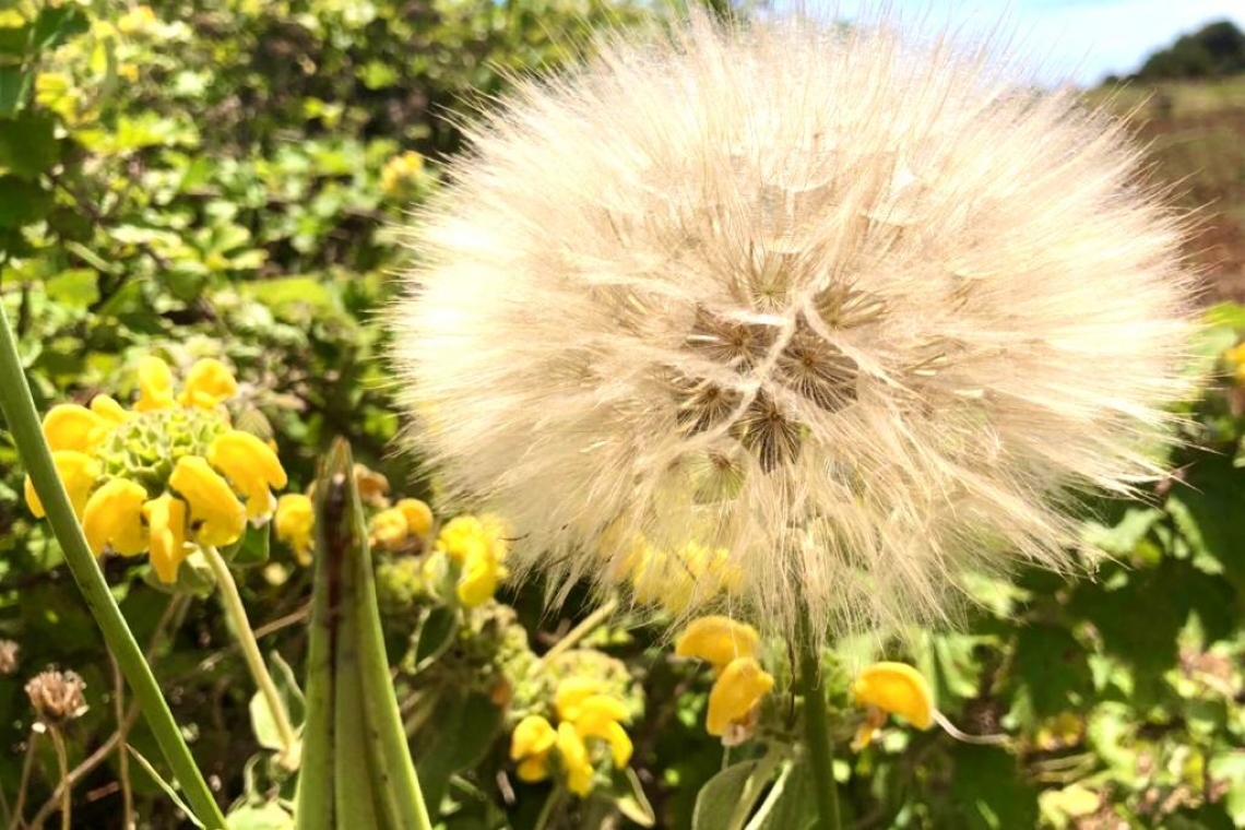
what is distance between the flower cluster at (161, 467) and the yellow flower at (166, 535)
Give it in inches. A rough figure will do.
=> 1
Is the flower cluster at (161, 467)'s width under 5 in? Yes or no?
=> yes
The flower cluster at (161, 467) — depth in inches? A rough figure will do.
=> 14
